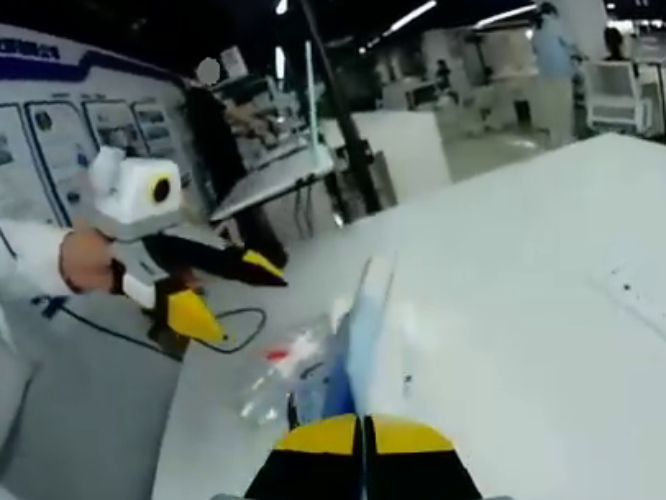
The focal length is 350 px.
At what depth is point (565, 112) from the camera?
2.671 metres

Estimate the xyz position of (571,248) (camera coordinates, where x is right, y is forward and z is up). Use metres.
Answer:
(0.336, 0.409, 0.004)

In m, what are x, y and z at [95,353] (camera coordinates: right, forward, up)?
(-0.341, 0.396, -0.144)

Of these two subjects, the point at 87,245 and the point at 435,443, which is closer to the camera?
the point at 435,443

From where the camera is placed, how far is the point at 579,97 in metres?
2.444

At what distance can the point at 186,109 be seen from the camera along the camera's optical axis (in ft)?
15.309

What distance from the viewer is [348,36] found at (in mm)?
4461

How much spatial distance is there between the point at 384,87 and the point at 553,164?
181.86 inches

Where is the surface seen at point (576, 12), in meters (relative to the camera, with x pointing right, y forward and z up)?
(3.210, 2.980, 3.280)

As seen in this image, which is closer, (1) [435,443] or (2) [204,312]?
(1) [435,443]

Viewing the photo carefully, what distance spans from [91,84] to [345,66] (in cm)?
351.4

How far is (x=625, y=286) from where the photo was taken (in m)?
0.304

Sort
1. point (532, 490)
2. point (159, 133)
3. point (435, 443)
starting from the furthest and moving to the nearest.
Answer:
point (159, 133) > point (532, 490) > point (435, 443)

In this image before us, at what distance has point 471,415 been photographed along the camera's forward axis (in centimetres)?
26.5

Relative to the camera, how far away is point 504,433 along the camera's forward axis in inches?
9.29

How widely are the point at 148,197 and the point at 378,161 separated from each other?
1.930m

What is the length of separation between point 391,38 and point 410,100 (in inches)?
40.57

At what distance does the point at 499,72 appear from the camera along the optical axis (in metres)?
4.042

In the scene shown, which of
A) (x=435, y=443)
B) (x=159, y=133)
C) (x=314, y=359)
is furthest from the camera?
(x=159, y=133)

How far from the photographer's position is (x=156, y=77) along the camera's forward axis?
393.0 centimetres

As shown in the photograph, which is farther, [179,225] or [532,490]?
[179,225]

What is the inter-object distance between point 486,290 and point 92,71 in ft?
11.814

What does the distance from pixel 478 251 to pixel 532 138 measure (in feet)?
12.707
